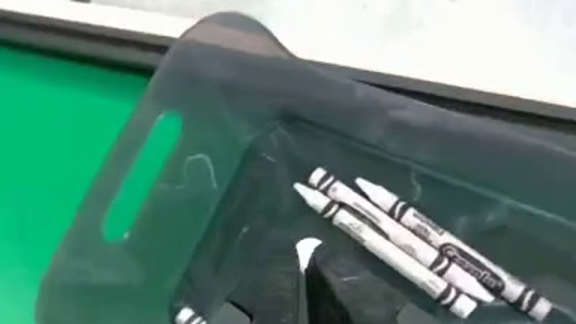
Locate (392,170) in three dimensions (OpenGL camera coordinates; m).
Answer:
(0.047, -0.004, -0.226)

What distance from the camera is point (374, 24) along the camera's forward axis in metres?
1.208

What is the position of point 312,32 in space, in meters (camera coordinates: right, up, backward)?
(0.060, 0.324, -1.238)

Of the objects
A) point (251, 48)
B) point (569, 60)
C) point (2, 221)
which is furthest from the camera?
point (569, 60)

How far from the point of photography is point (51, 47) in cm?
30.8

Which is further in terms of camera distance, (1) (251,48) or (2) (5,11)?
(2) (5,11)

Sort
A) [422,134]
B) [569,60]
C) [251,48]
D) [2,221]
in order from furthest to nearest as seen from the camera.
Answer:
[569,60], [2,221], [422,134], [251,48]

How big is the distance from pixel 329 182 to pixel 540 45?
1.054 m

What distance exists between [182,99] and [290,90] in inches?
1.86

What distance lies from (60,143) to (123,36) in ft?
0.244

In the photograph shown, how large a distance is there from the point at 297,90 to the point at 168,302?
0.115 m

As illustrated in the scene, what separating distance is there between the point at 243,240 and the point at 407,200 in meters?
0.078

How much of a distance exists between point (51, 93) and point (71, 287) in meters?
0.173

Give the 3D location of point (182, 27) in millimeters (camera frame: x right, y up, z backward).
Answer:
(-62, 78, -283)

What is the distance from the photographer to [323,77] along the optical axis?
0.646 ft

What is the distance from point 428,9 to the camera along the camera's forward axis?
1.191 metres

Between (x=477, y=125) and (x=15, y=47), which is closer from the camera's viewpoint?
(x=477, y=125)

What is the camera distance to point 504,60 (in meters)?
1.106

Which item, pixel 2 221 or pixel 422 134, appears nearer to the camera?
pixel 422 134

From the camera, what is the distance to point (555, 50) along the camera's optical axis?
108.9cm

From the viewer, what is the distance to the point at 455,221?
8.35 inches

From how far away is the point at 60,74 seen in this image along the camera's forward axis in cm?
30.4

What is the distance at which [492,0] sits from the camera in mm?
1163
